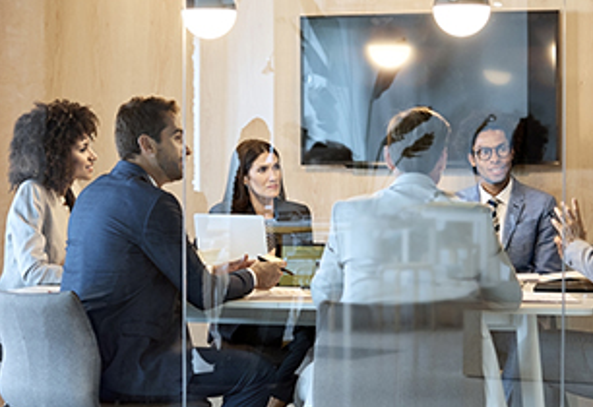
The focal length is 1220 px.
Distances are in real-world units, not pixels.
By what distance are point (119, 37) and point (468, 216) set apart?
1140 mm

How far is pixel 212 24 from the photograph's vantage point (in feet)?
11.5

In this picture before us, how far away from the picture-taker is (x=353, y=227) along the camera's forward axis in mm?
3356

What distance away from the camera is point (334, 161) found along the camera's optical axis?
3.35 metres

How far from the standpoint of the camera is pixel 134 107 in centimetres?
353

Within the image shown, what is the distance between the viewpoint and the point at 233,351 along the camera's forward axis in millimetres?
3470

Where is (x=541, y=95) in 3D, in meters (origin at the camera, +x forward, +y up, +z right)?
(3.28, 0.29, 0.65)

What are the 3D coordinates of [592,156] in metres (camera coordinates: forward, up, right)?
(3.29, 0.13, 0.79)

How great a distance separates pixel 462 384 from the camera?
3.33m

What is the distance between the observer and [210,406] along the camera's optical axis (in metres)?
3.52

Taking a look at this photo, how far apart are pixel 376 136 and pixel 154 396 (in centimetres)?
100

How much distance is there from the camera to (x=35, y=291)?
3566mm

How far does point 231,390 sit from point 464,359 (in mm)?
674

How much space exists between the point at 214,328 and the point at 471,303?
734 millimetres

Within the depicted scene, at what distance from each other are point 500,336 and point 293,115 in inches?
32.7

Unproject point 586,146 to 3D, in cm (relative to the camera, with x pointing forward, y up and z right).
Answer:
(329, 15, 78)

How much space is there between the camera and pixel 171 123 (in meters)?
3.50

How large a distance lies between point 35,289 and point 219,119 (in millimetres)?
748
